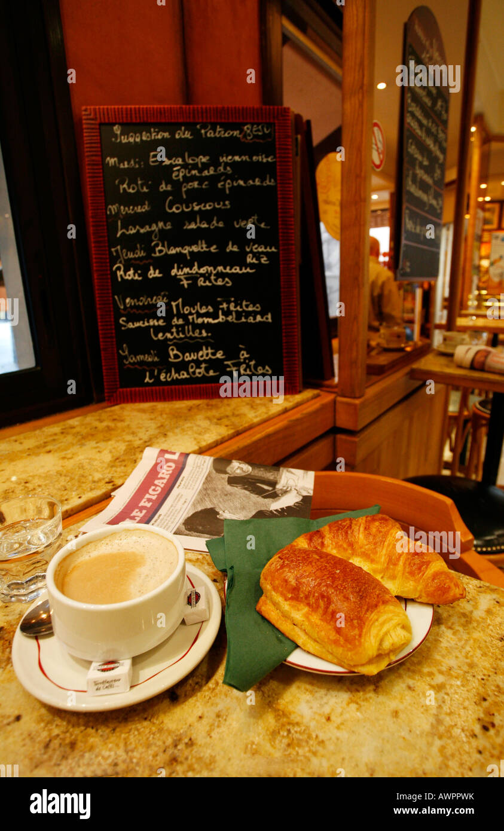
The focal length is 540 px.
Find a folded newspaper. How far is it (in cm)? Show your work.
Location: (204, 495)
Endpoints: (82, 526), (312, 489)
Apparent span = √((312 − 82)² + (526 − 489)²) = 233 px
Physical span ≈ 28.6 cm
Depth = focal length × physical span / apparent span = 540 × 28.6 / 233 = 66.3 cm
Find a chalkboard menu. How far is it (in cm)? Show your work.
Location: (193, 249)
Endpoints: (183, 109), (200, 396)
Apparent span = √((200 − 183)² + (396 − 109)²) = 288 px
Physical span ≈ 54.8 cm
Depth = focal length × physical span / apparent span = 540 × 54.8 / 288 = 102.8 cm
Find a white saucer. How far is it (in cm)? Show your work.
Location: (147, 666)
Endpoints: (23, 685), (215, 635)
Apparent span = √((215 − 23)² + (685 − 635)²) = 198 px
Physical span ≈ 14.7 cm
Depth = focal length × physical span / apparent span = 540 × 14.7 / 198 = 40.1 cm
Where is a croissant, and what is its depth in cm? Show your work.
Location: (388, 558)
Endpoints: (304, 534), (465, 595)
Apparent span = √((465 − 304)² + (595 − 534)²) = 172 px
Physical span ≈ 15.2 cm
Depth = focal length × physical span / apparent span = 540 × 15.2 / 172 = 47.7 cm
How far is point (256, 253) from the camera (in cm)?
105.2
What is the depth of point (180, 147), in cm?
100.7
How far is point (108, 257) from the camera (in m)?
1.00
